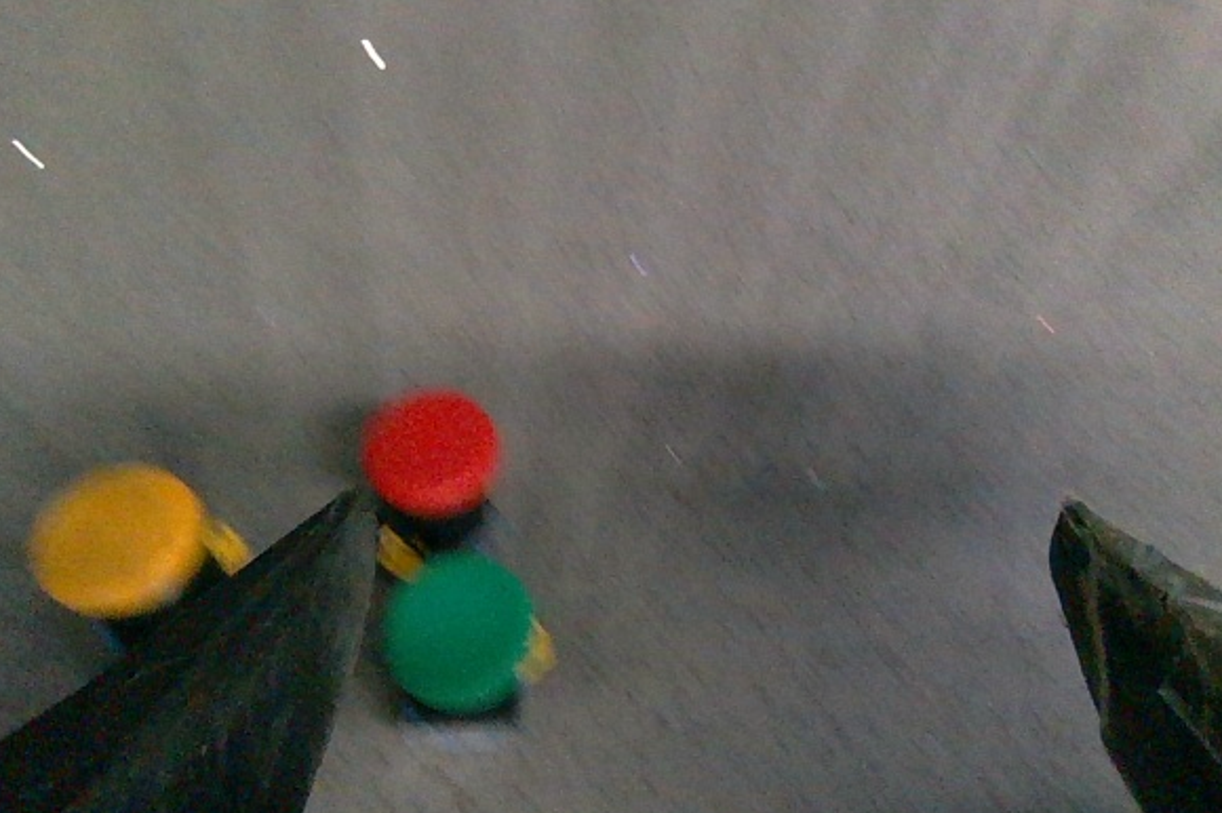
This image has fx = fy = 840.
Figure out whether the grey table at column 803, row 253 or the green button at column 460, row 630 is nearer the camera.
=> green button
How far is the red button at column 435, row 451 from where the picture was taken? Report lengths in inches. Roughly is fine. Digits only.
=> 10
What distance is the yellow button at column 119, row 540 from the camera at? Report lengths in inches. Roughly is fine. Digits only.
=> 8
